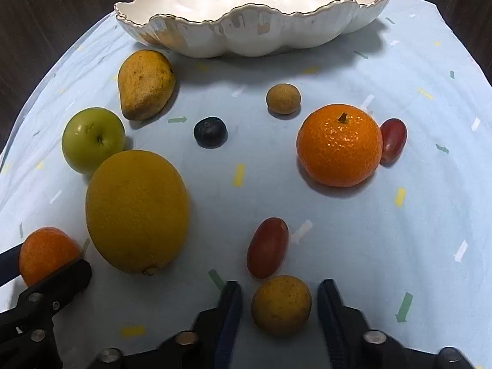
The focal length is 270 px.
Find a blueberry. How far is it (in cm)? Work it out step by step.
Pixel: (210, 131)
Edge pixels: (194, 138), (226, 127)
Apparent size = √((226 − 194)² + (138 − 127)²) = 34 px
Physical size ≈ 2.1 cm
Depth = focal length × physical size ÷ apparent size = 270 × 2.1 ÷ 34 = 16.7 cm
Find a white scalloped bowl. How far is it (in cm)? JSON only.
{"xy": [252, 4], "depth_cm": 11.6}
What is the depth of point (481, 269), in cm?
12.0
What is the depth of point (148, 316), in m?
0.12
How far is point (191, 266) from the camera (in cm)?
13.0
